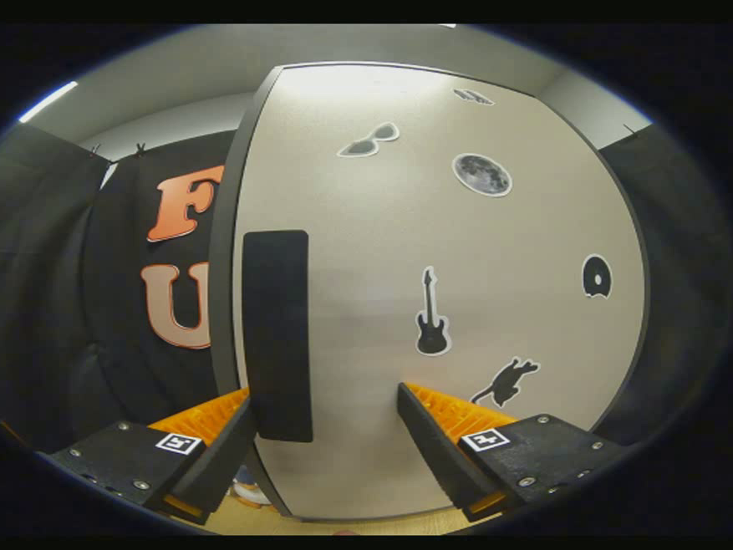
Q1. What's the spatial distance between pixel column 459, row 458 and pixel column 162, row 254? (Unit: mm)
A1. Pixel column 459, row 458 and pixel column 162, row 254 are 789 millimeters apart.

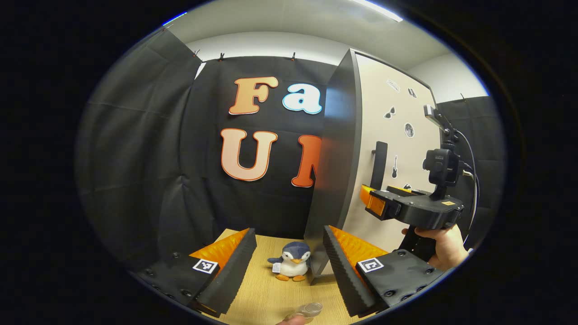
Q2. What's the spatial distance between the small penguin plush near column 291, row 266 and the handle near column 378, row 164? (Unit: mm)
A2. The small penguin plush near column 291, row 266 and the handle near column 378, row 164 are 461 millimeters apart.

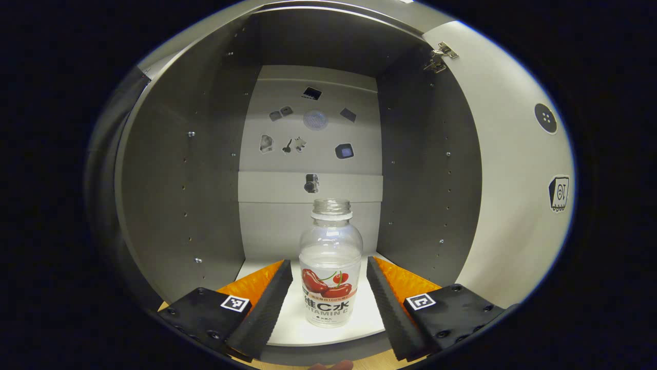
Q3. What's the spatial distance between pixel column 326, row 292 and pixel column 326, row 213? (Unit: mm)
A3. Pixel column 326, row 292 and pixel column 326, row 213 are 87 millimeters apart.

